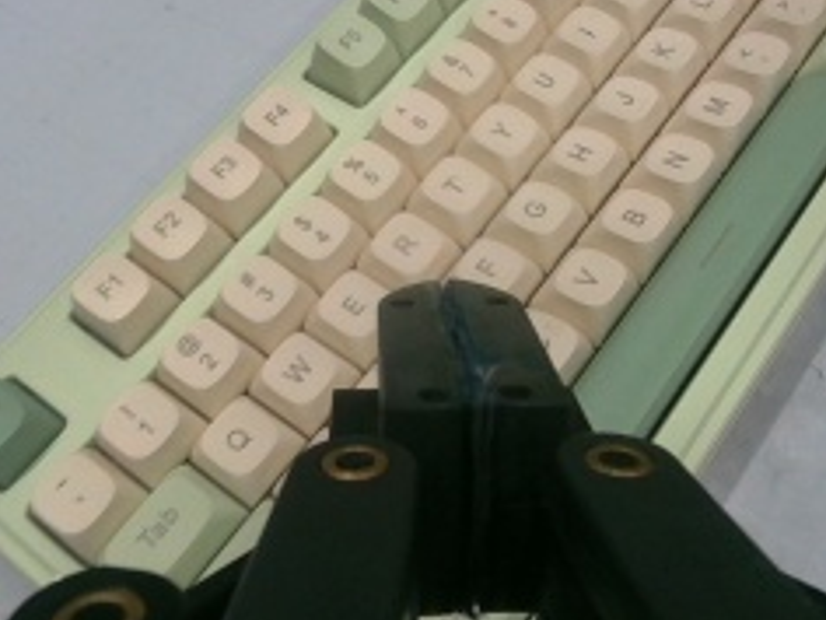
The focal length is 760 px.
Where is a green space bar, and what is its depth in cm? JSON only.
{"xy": [645, 359], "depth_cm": 15.4}
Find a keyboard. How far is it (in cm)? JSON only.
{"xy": [607, 145], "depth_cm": 17.5}
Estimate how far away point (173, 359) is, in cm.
16.0
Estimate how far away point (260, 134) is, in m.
0.179
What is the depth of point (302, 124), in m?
0.181
